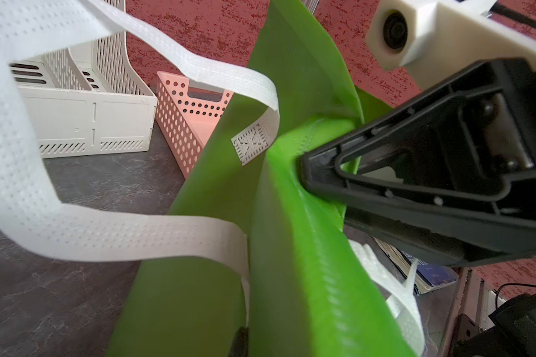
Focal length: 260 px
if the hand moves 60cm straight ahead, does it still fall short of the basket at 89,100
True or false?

false

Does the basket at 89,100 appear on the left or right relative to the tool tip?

The basket at 89,100 lies to the gripper's left.

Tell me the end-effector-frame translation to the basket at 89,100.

Move the gripper 20.4cm left, 4.4cm up and 26.8cm forward.

